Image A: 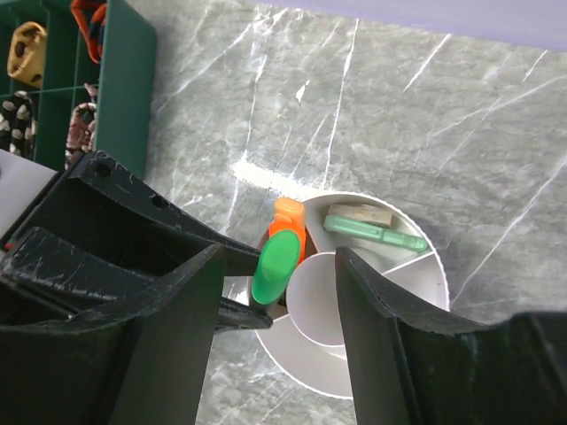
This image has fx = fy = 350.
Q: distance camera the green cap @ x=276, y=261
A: 0.145 m.
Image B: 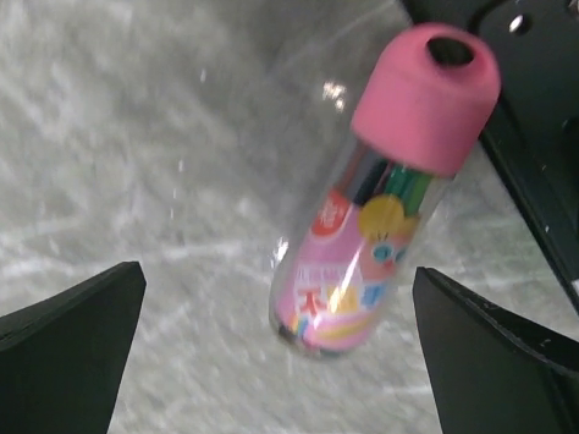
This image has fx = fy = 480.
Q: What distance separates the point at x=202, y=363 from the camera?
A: 0.280 m.
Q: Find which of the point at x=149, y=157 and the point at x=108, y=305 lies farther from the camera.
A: The point at x=149, y=157.
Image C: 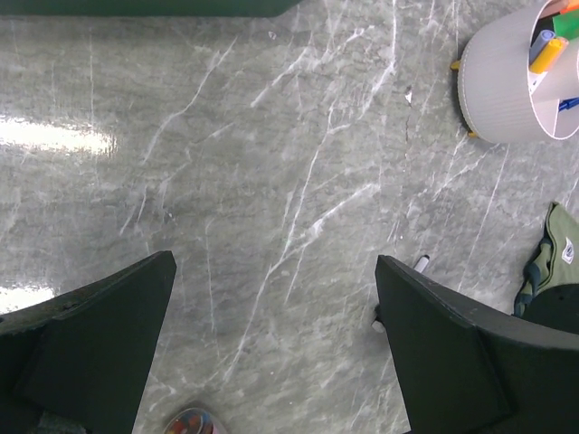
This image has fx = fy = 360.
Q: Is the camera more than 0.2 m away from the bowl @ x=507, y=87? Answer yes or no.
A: Yes.
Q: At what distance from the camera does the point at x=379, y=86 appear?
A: 0.377 m.
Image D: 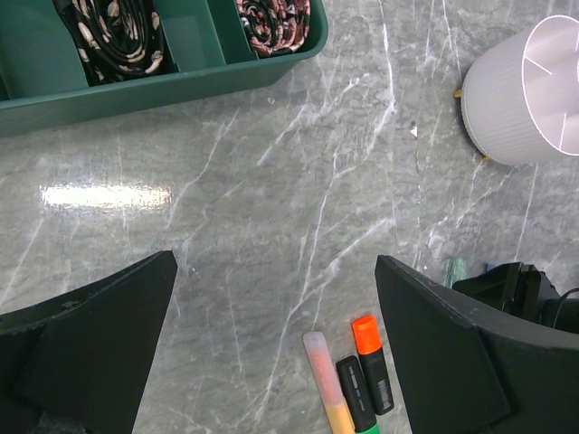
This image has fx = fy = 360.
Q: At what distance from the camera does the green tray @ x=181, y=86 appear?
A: 0.259 m.
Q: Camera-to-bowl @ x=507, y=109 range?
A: 0.369 m.
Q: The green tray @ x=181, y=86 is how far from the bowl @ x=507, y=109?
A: 0.328 m.
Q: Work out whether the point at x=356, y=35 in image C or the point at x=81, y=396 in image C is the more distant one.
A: The point at x=356, y=35 in image C.
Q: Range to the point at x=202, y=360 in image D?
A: 0.320 m.
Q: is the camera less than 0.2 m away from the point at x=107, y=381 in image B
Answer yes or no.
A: Yes.
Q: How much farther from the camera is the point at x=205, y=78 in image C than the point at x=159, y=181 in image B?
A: 0.054 m.
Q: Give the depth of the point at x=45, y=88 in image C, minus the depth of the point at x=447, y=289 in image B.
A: 0.113 m.
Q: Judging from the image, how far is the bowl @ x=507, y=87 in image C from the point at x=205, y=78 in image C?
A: 0.308 m.
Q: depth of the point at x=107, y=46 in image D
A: 0.254 m.
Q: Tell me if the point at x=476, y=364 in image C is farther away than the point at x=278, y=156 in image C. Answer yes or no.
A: No.
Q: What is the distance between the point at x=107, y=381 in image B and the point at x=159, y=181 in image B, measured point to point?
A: 0.125 m.
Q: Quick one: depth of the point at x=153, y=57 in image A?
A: 0.449 m.
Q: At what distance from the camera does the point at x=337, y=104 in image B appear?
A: 0.196 m.
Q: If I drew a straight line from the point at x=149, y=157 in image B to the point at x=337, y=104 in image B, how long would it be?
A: 0.093 m.
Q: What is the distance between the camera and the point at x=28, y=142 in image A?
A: 0.454 m.
